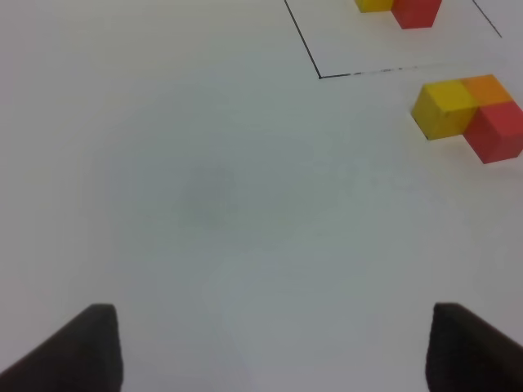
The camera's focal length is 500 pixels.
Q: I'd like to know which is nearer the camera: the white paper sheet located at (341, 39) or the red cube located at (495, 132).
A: red cube
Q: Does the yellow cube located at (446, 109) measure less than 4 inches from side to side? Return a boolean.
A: true
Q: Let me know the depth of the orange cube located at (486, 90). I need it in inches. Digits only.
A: 19
